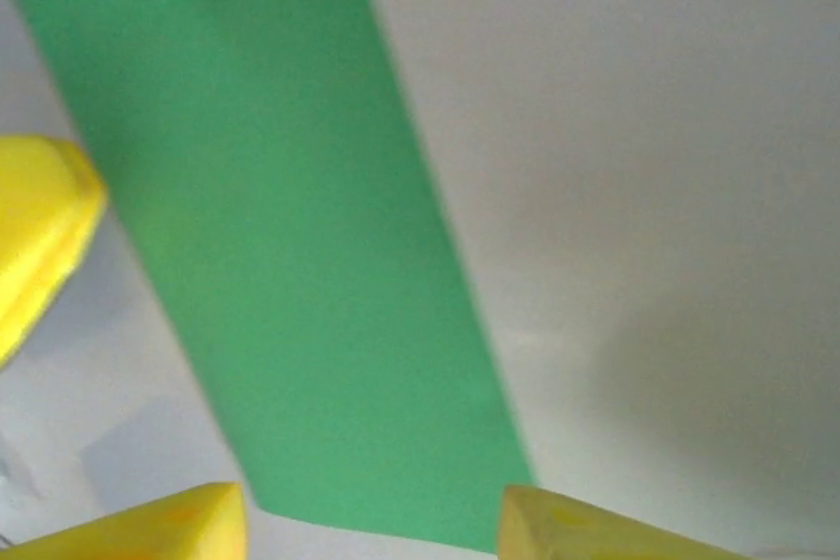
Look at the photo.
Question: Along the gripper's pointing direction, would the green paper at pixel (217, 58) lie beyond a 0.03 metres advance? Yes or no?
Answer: yes

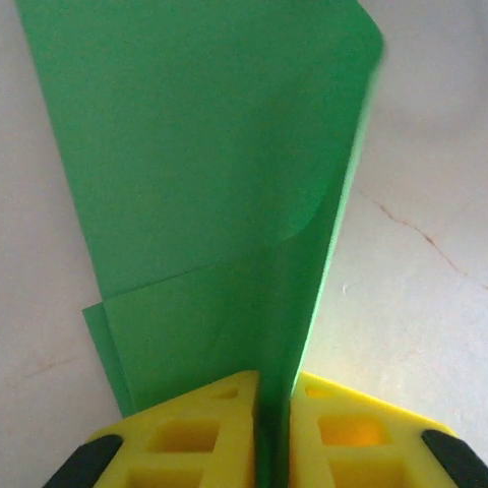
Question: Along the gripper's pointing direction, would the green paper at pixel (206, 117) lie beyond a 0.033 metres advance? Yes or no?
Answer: yes

